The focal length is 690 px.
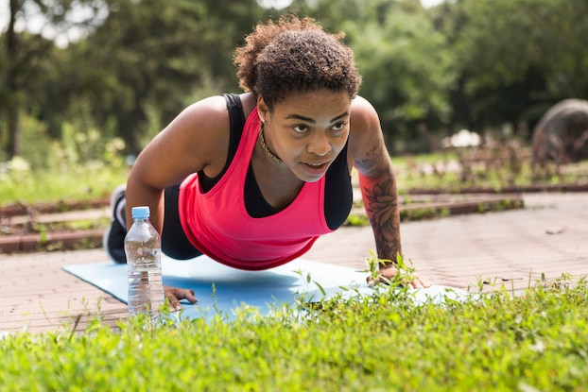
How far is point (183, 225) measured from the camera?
4571 millimetres

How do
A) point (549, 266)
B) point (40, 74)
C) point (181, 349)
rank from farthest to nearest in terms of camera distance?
point (40, 74)
point (549, 266)
point (181, 349)

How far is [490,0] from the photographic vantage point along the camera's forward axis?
129 ft

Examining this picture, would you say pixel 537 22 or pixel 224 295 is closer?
pixel 224 295

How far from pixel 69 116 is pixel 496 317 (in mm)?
20991

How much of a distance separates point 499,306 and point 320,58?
140 cm

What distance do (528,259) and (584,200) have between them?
4.58 m

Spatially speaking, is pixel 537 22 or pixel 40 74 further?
pixel 537 22

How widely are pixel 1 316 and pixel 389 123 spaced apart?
38.9 meters

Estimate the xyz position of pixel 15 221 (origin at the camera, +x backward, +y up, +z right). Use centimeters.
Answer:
(-889, -33, -358)

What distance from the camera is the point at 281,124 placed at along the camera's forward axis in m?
3.38

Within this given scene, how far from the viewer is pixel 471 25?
141 ft

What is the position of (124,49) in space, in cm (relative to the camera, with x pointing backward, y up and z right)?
(-3018, 641, -742)

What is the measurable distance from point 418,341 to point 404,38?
41.1m

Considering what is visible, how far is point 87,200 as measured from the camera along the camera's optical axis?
34.8ft

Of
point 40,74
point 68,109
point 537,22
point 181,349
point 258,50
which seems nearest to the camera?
point 181,349

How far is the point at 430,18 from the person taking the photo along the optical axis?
6055cm

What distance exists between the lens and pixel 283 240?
14.3 ft

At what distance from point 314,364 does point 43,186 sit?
36.1 ft

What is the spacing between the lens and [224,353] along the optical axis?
234 cm

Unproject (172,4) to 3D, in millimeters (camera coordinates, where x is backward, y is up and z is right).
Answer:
(-31742, 8827, -5588)

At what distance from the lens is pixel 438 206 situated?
27.5 ft

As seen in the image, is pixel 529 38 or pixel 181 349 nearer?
pixel 181 349
